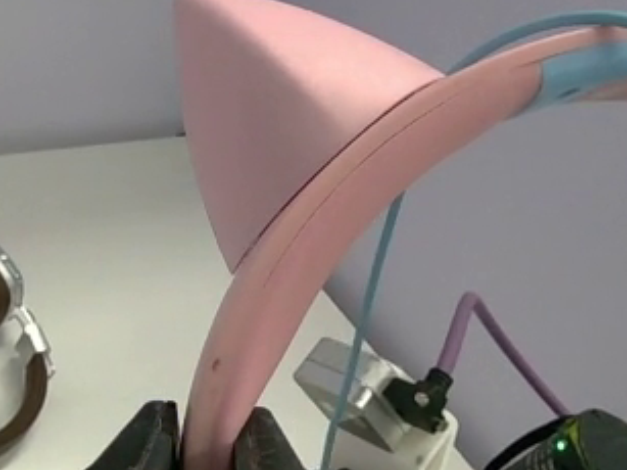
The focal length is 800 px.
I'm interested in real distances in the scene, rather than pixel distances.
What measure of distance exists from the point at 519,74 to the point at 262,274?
51mm

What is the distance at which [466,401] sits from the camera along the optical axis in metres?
0.86

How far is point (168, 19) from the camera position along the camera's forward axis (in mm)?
864

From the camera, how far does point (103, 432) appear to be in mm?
639

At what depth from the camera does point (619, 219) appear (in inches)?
29.18

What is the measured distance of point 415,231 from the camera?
0.87 metres

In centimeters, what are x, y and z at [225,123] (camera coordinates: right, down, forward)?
(-1.5, -1.9, 14.1)

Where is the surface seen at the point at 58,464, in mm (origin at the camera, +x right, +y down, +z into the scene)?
(-200, 179, 595)

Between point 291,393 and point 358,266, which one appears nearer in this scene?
point 291,393

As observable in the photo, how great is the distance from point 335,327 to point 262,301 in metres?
0.78

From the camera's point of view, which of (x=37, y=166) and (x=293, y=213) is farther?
(x=37, y=166)

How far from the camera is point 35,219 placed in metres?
0.78

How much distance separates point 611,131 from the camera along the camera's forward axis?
0.74 m

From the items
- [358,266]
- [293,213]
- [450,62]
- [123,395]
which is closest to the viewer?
[293,213]

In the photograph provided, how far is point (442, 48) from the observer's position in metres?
0.82

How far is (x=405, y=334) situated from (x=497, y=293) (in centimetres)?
12.2

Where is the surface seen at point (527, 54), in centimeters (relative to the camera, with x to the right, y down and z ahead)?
(3.3, -2.8, 13.2)

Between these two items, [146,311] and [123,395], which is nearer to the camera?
[123,395]

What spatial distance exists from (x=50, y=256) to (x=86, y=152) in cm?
18.4

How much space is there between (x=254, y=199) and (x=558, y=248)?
2.259ft

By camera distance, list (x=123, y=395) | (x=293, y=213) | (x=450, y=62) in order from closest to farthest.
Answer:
(x=293, y=213) → (x=123, y=395) → (x=450, y=62)

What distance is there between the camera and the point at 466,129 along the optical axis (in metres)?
0.13

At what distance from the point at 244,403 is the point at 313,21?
0.228ft
